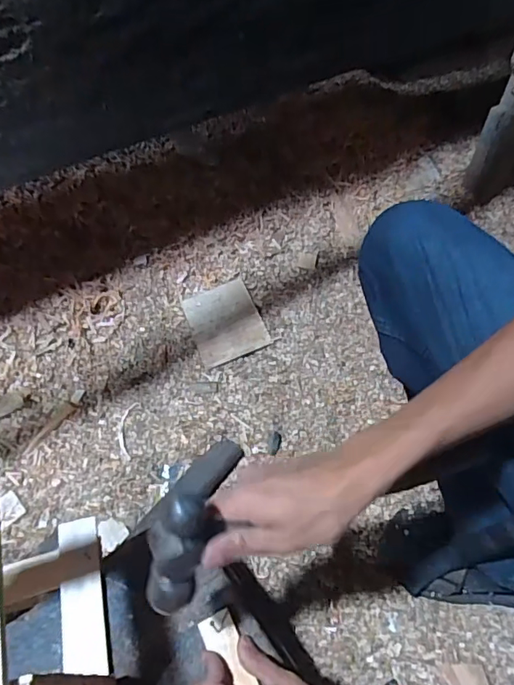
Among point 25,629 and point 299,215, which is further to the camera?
point 299,215

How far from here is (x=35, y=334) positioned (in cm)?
69.8

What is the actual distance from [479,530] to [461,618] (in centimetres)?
14.5

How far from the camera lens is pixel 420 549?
0.568 meters

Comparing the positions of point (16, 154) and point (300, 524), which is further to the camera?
point (16, 154)

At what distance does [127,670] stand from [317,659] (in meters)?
0.216

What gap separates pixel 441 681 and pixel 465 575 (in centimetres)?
10.9

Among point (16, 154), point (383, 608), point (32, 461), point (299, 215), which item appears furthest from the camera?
point (299, 215)

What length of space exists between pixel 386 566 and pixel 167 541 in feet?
1.152

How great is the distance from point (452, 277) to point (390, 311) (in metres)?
0.065

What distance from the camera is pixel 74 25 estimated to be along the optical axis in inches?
13.26

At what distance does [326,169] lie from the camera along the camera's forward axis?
0.876m

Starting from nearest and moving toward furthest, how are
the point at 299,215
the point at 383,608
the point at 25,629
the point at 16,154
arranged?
1. the point at 16,154
2. the point at 25,629
3. the point at 383,608
4. the point at 299,215

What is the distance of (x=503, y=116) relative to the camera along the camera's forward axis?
33.08 inches

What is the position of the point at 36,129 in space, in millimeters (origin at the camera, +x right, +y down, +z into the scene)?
(-167, -162, 373)

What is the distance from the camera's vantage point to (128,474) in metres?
0.650

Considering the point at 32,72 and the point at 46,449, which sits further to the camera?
the point at 46,449

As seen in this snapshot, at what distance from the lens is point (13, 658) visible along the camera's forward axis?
437 millimetres

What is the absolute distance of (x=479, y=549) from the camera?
0.500 meters

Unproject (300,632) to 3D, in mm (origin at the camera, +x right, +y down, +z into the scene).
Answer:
(49, 329, 559)

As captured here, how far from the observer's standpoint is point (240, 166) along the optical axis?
2.716 feet

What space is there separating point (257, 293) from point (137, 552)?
1.399 feet

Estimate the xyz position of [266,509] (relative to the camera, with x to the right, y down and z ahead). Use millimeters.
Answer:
(7, 115, 338)
